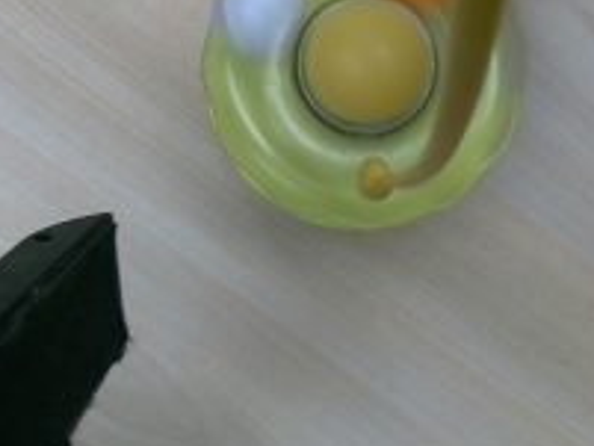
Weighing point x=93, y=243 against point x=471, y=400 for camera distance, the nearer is point x=93, y=243.
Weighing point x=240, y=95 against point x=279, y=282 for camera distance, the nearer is point x=240, y=95.
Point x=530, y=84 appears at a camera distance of twenty-two centimetres.
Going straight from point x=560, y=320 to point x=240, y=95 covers fourteen centimetres.
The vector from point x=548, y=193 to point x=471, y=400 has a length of eight centimetres.
